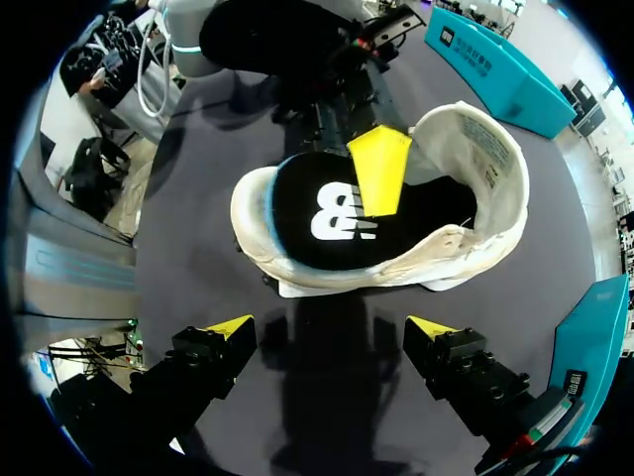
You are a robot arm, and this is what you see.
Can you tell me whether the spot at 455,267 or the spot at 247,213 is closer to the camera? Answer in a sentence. The nearer one is the spot at 247,213.
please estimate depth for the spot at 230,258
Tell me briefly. Maybe 8.1 inches.
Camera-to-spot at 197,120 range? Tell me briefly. Maybe 10.2 inches.
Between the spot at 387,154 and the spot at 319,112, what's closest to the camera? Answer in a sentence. It's the spot at 387,154.
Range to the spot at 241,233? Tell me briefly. Close to 3.6 inches.
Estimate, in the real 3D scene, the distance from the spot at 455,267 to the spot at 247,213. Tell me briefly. Roughly 6.0 inches in a straight line.
